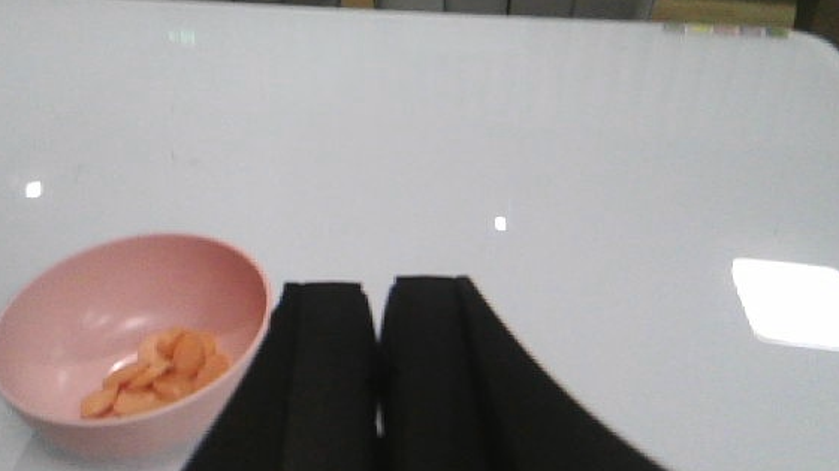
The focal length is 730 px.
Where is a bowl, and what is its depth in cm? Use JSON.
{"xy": [74, 326], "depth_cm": 39.4}
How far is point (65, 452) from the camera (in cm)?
36.4
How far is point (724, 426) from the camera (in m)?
0.38
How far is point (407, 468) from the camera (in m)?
0.08
